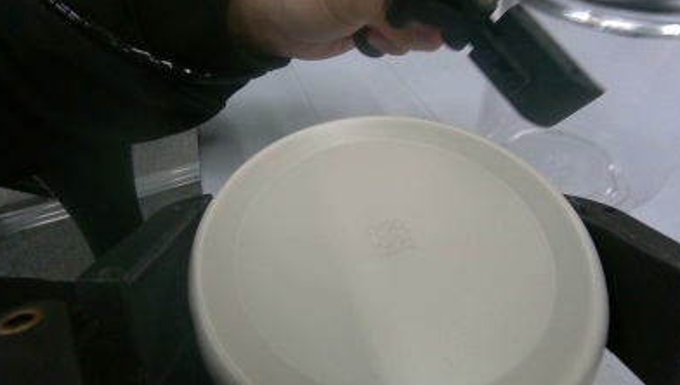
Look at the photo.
Query: How far away from the viewer does the spot at pixel (483,184) sit?
Result: About 8.3 cm.
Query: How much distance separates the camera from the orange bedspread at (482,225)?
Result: I don't see the orange bedspread anywhere in the frame.
Query: How far off is the cream lid at (398,261) from whoever took this picture?
Result: Estimated at 7.2 cm.
Query: Say the depth of the spot at pixel (339,229).
Result: Approximately 7.7 cm.
